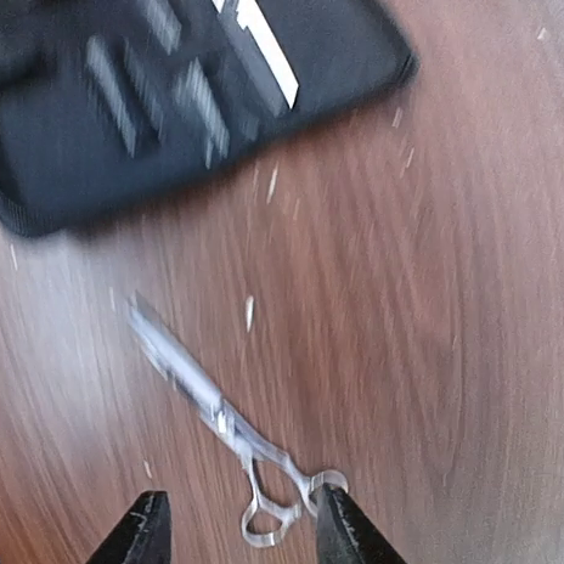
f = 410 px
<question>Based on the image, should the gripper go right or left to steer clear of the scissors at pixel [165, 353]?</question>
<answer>right</answer>
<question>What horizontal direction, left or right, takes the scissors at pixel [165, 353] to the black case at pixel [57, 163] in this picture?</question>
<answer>left</answer>
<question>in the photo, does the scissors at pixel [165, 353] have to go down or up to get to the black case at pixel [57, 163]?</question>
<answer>up</answer>
